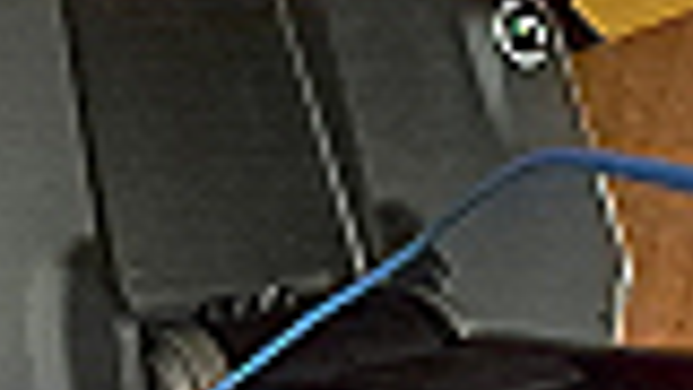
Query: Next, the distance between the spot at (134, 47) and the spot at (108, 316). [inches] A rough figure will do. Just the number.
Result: 8
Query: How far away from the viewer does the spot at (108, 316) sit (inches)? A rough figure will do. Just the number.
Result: 16
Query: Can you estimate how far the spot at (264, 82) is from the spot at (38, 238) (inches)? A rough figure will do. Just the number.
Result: 8
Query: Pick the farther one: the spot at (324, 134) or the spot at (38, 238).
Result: spot at (324, 134)
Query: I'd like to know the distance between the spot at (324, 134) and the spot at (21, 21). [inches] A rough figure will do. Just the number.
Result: 9
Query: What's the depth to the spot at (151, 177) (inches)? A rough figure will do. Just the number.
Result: 19
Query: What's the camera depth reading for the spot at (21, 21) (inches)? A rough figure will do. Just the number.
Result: 17
